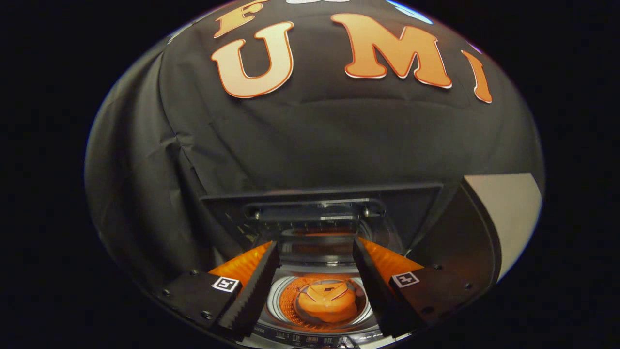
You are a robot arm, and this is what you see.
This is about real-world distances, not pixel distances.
The estimated distance from the spot at x=250, y=186 to the spot at x=319, y=149 is 377 mm.
The spot at x=212, y=148 is at a depth of 551 mm.
From the lens, the spot at x=358, y=92 is about 368 mm away.
